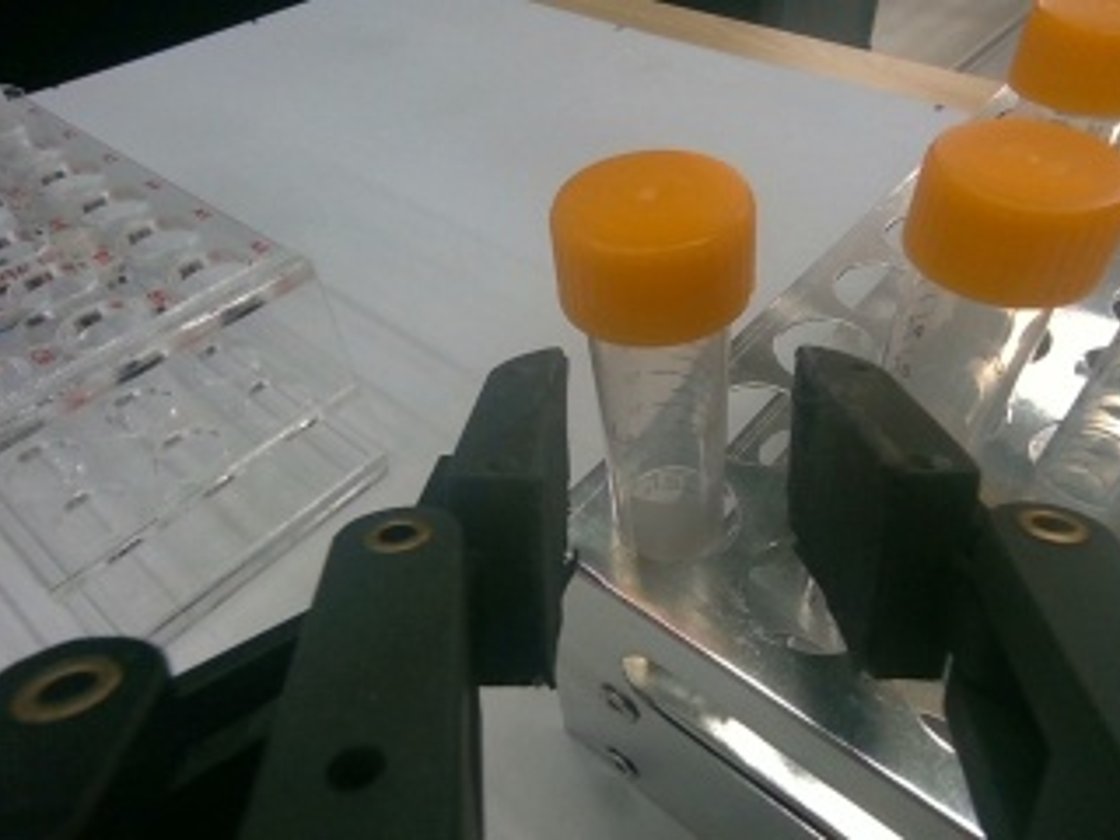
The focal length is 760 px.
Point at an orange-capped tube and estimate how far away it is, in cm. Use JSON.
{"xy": [656, 208], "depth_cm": 7.4}
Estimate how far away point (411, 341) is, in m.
0.259
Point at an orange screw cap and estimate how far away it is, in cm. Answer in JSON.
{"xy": [1027, 197], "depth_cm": 7.2}
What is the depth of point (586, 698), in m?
0.142
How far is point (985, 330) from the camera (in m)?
0.083
